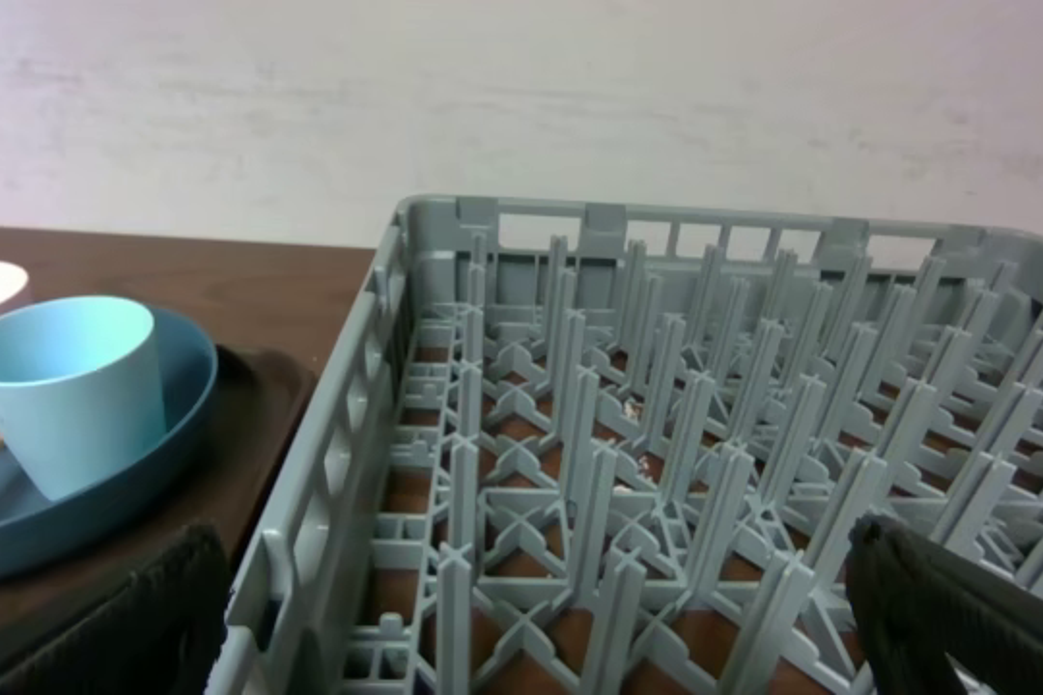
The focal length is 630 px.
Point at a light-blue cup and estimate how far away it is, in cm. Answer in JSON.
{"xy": [76, 404], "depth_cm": 26.5}
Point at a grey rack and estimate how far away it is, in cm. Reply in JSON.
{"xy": [841, 389], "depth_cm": 29.6}
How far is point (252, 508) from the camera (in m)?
0.314
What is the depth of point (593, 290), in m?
0.341
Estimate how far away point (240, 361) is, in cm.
42.5
